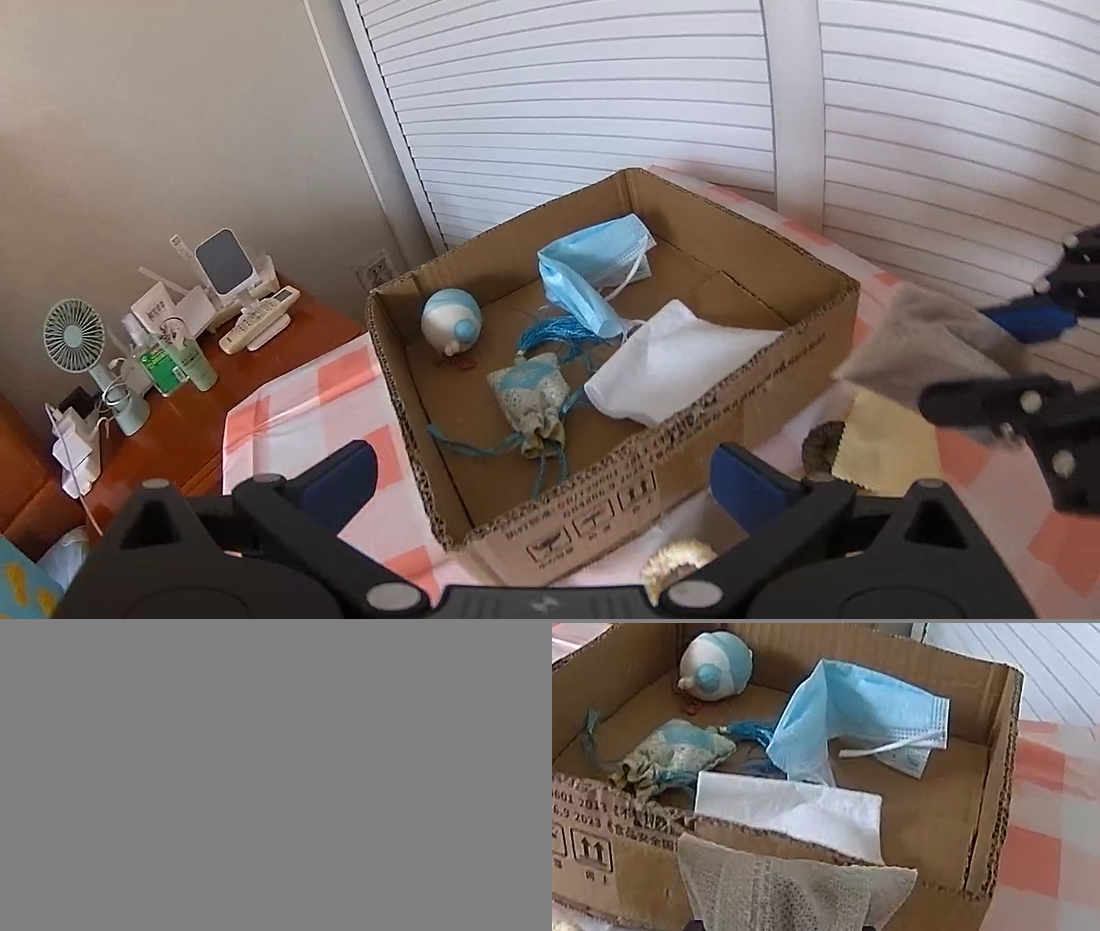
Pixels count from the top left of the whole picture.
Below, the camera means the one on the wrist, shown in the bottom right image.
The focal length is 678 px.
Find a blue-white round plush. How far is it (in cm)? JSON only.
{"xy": [714, 665], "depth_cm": 43.8}
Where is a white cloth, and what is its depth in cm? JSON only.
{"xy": [788, 810], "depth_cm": 35.0}
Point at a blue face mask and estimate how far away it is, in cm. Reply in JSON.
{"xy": [859, 714], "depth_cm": 41.2}
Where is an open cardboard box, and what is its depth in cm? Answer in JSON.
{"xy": [552, 827], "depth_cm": 28.7}
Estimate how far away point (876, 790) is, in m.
0.398
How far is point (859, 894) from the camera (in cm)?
14.5
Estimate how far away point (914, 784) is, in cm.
40.8
